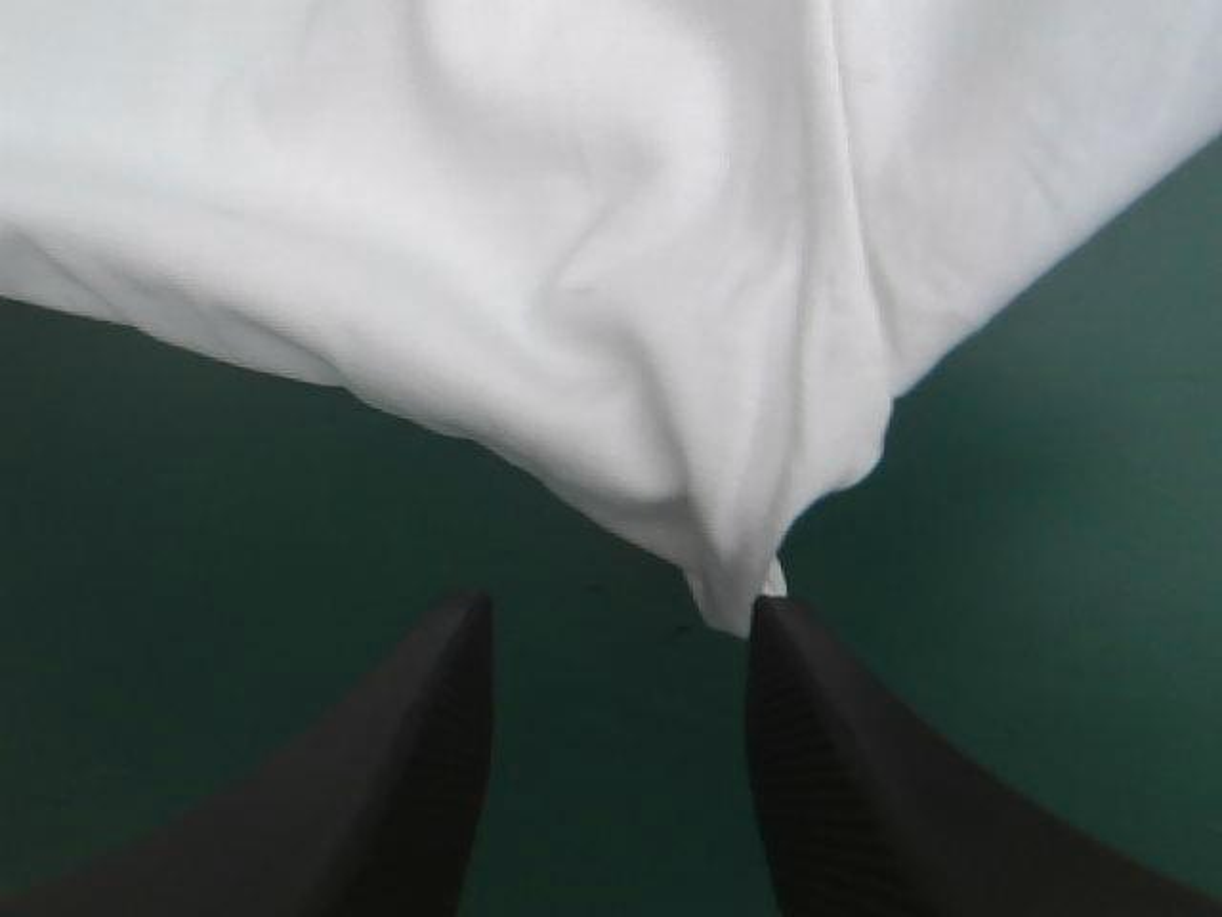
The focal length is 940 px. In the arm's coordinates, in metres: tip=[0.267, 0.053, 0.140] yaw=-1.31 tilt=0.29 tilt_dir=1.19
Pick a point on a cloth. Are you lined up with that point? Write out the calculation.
Cloth: pixel (646, 247)
Spot straight below the gripper: (679, 545)
Gap right in the image ≈ -0.008 m
Gap up in the image ≈ 0.052 m
Image right, in the arm's axes = (cos(yaw), sin(yaw)) = (cos(-1.31), sin(-1.31)) = (0.258, -0.966)
Image up, in the arm's axes = (-sin(yaw), cos(yaw)) = (0.966, 0.258)
Move = gap right × image right + gap up × image up = -0.008 × (0.258, -0.966) + 0.052 × (0.966, 0.258) = (0.048, 0.021) m
Goal = tip + move = (0.267, 0.053) + (0.048, 0.021) = (0.315, 0.074) m
Distance to move = √(0.048² + 0.021²) = 0.052 m
Lined up (within 0.02 m)? 0.052 ≥ 0.02, so no
